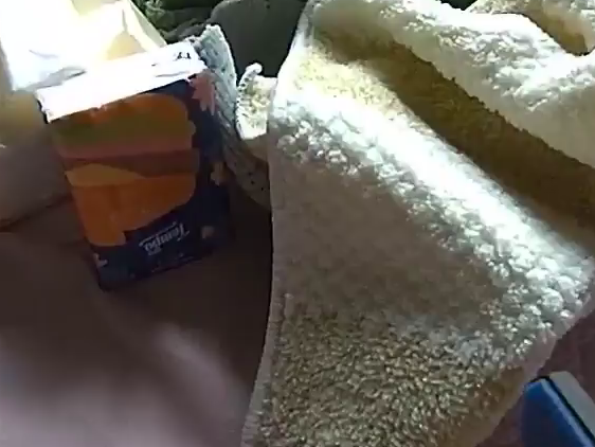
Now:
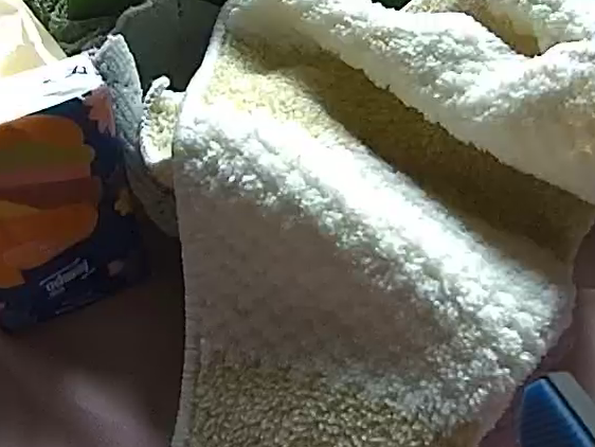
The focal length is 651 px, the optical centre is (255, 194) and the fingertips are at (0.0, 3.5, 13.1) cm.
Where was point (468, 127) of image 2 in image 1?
[522, 116]
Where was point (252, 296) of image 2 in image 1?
[332, 256]
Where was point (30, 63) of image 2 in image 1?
[133, 47]
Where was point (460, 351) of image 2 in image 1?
[509, 306]
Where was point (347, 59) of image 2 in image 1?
[418, 53]
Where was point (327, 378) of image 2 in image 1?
[395, 328]
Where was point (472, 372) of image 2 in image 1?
[519, 324]
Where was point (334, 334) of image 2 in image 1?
[402, 290]
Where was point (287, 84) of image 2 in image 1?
[365, 73]
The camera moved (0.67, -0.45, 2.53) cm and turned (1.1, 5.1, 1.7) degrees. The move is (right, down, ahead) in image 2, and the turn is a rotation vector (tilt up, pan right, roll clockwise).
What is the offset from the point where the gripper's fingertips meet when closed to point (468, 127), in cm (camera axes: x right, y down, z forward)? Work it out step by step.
Same point in image 1: (522, 116)
Lens distortion: too large to triangulate
Depth by eye ≈ 15.8 cm
Right of the camera ≈ 5.4 cm
Down from the camera ≈ -1.7 cm
Offset = (right, down, depth) − fingertips = (5.4, -1.7, 15.8) − (0.0, 3.5, 13.1) = (5.4, -5.2, 2.7) cm
Between the fingers? no
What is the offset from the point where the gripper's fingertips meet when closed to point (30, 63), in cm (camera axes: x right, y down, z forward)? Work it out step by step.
Same point in image 1: (133, 47)
Lens distortion: too large to triangulate
Depth by eye ≈ 19.3 cm
Right of the camera ≈ -7.1 cm
Down from the camera ≈ -4.1 cm
Offset = (right, down, depth) − fingertips = (-7.1, -4.1, 19.3) − (0.0, 3.5, 13.1) = (-7.1, -7.6, 6.2) cm
Between the fingers? no
